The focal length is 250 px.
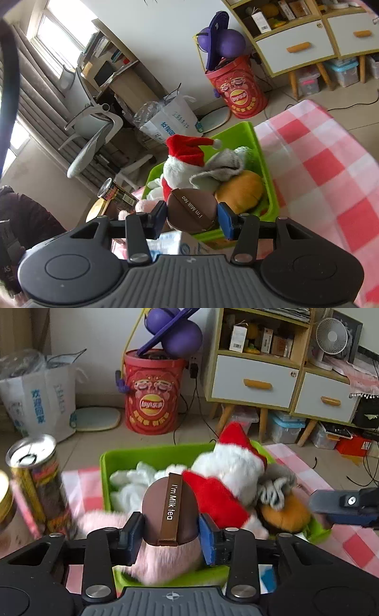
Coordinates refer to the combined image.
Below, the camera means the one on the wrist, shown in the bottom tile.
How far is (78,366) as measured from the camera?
1.114 meters

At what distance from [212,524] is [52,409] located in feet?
3.230

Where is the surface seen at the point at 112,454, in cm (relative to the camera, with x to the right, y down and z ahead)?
(-10.4, -1.0, 32.3)

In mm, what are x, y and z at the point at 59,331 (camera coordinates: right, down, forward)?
(-649, -672, 997)

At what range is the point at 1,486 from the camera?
186mm

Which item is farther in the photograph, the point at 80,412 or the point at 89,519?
the point at 80,412

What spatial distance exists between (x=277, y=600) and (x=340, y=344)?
1.297 metres

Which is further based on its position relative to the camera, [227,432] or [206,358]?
[206,358]

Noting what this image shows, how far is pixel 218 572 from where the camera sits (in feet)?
0.658

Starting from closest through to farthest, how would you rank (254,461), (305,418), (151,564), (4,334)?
1. (151,564)
2. (254,461)
3. (4,334)
4. (305,418)

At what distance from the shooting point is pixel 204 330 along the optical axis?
1009 mm

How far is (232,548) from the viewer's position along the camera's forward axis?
0.322ft

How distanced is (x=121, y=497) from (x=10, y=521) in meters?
0.124

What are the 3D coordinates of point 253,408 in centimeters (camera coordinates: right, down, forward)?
(30.7, -25.8, 113.7)

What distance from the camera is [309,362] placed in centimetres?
104.7

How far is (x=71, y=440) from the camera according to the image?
100.8 centimetres

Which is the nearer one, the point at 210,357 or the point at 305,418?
the point at 210,357

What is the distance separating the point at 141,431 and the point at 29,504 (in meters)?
0.900

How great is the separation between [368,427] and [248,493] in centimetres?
123.9

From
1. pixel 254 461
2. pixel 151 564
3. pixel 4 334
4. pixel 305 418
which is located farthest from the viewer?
pixel 305 418

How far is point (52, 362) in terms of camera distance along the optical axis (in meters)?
0.924

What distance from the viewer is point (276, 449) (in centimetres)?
52.2

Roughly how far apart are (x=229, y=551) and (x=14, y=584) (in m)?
0.082
